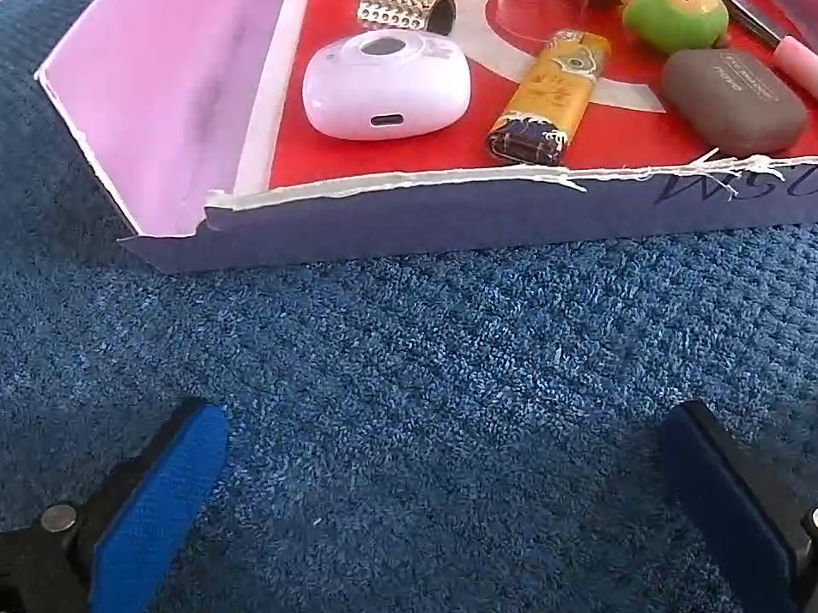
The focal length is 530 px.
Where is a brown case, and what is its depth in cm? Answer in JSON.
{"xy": [732, 100], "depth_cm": 15.4}
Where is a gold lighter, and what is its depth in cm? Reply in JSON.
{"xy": [552, 95], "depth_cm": 15.7}
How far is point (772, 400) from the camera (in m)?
0.110
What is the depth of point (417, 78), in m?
0.144
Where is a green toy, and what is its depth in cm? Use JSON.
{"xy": [672, 8], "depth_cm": 17.6}
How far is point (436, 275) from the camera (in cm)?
13.3
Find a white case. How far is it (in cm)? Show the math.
Location: (386, 82)
Edge pixels: (301, 85), (471, 85)
Apparent size = 471 - 301 = 170 px
Real size ~ 5.0 cm
Distance = focal length * real size / apparent size = 530 * 5.0 / 170 = 15.6 cm
